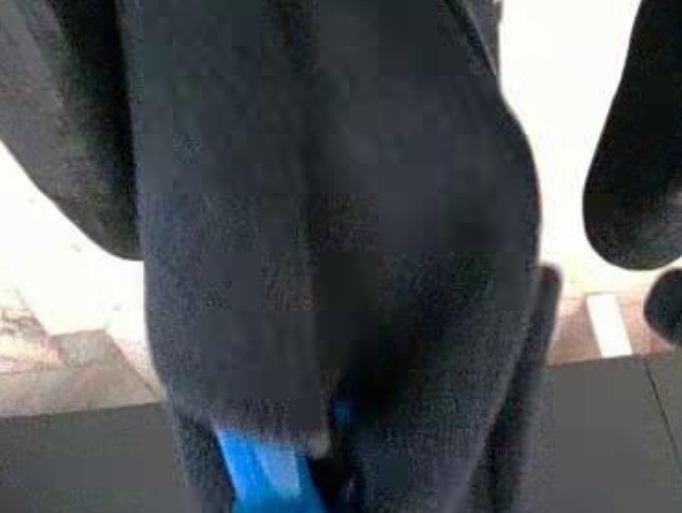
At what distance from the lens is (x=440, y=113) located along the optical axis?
0.077 metres

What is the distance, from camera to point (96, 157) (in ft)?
0.230

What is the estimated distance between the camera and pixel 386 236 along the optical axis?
8.1 cm

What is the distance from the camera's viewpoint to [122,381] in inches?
45.20

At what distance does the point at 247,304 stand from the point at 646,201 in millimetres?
50

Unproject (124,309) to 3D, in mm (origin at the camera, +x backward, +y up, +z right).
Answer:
(-1061, -78, -309)

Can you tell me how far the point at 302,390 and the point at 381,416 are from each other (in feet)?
0.067

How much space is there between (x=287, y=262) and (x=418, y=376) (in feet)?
0.089

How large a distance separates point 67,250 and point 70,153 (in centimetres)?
100.2

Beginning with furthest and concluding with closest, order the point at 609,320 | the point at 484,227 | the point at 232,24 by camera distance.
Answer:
the point at 609,320 > the point at 484,227 > the point at 232,24

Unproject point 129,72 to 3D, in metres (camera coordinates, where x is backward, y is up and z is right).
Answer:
(-0.062, 0.015, -0.017)

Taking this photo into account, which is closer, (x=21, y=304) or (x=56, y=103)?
(x=56, y=103)

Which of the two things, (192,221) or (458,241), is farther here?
(458,241)

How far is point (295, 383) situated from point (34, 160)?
33 millimetres

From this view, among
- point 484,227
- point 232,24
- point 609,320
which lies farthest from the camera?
point 609,320

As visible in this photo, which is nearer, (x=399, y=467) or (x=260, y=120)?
(x=260, y=120)

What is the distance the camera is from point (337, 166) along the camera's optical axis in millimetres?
75

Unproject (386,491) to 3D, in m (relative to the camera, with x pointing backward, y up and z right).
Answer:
(-0.084, -0.028, 0.005)

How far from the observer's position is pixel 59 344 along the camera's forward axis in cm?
111.5

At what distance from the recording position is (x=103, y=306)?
106.0cm

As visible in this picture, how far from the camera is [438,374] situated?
0.273ft

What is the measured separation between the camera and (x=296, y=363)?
2.61 inches

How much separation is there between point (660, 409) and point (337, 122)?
72.9 centimetres
